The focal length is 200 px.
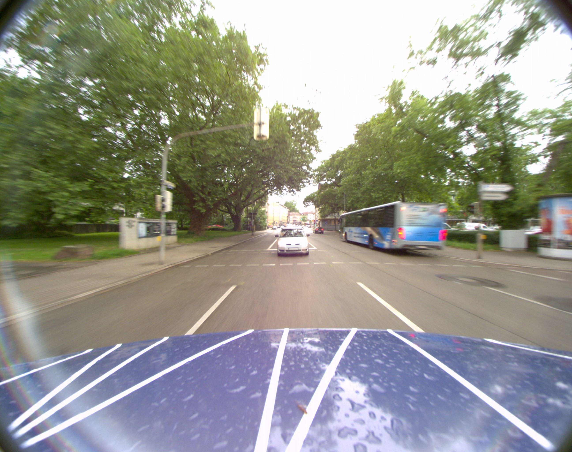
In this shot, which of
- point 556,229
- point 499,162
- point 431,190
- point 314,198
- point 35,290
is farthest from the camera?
point 314,198

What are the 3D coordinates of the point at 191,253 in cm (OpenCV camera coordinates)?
(-585, 154, 1229)

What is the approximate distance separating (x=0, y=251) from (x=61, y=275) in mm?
9451

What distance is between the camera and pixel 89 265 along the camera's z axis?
8297 mm

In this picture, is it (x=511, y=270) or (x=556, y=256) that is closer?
(x=511, y=270)

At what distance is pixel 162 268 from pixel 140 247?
5.15 meters

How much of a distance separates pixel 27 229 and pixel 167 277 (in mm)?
24178

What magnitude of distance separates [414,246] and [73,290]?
12.9m

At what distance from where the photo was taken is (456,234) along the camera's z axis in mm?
17764

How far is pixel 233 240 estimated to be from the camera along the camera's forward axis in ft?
72.6

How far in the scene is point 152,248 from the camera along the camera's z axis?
1274 cm

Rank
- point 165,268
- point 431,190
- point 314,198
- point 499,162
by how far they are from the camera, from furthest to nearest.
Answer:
point 314,198 → point 431,190 → point 499,162 → point 165,268

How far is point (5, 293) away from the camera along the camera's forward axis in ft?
16.7

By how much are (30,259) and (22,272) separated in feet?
9.55

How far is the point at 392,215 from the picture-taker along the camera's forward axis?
432 inches

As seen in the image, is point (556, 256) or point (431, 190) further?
point (431, 190)

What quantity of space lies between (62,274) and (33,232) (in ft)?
65.9

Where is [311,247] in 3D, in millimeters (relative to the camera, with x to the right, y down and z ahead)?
(1897, 1439, 15378)

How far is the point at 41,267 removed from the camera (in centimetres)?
774

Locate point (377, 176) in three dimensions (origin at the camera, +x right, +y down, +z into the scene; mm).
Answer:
(10115, -5803, 22466)

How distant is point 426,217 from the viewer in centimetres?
988

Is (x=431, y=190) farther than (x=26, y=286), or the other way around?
(x=431, y=190)

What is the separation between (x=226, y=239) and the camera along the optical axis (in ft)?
72.7
